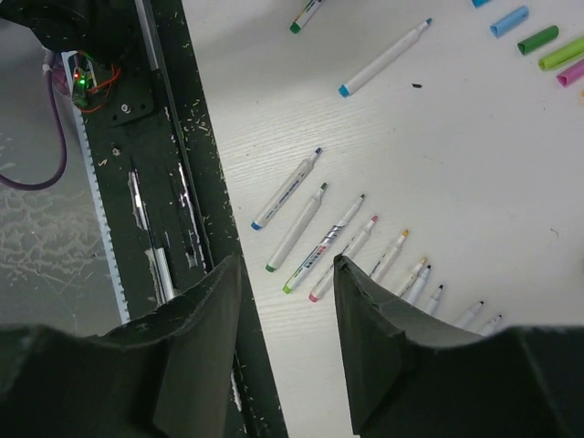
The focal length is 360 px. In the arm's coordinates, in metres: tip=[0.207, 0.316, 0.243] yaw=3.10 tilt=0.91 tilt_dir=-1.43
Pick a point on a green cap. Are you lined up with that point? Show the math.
Green cap: pixel (544, 36)
Where the gripper would land if it went straight down: (337, 235)
Offset right in the image ~ 0.189 m
Offset up in the image ~ 0.185 m
Image right, in the arm's axes = (cos(yaw), sin(yaw)) = (cos(3.10), sin(3.10)) = (-0.999, 0.042)
Image up, in the arm's axes = (-sin(yaw), cos(yaw)) = (-0.042, -0.999)
Move = offset right * image right + offset up * image up = 0.189 * (-0.999, 0.042) + 0.185 * (-0.042, -0.999) = (-0.197, -0.177) m
Target = tip + move = (0.207, 0.316) + (-0.197, -0.177) = (0.010, 0.139) m
Distance to move = sqrt((-0.197)**2 + (-0.177)**2) = 0.265 m
Lined up (within 0.02 m)? 0.265 >= 0.02, so no
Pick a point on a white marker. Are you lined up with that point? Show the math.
White marker: pixel (305, 168)
Where the gripper would land if it went straight down: (337, 235)
Offset right in the image ~ -0.033 m
Offset up in the image ~ 0.071 m
Image right, in the arm's axes = (cos(yaw), sin(yaw)) = (cos(3.10), sin(3.10)) = (-0.999, 0.042)
Image up, in the arm's axes = (-sin(yaw), cos(yaw)) = (-0.042, -0.999)
Move = offset right * image right + offset up * image up = -0.033 * (-0.999, 0.042) + 0.071 * (-0.042, -0.999) = (0.030, -0.072) m
Target = tip + move = (0.207, 0.316) + (0.030, -0.072) = (0.237, 0.244) m
Distance to move = sqrt(0.030**2 + (-0.072)**2) = 0.078 m
Lined up (within 0.02 m)? 0.078 >= 0.02, so no
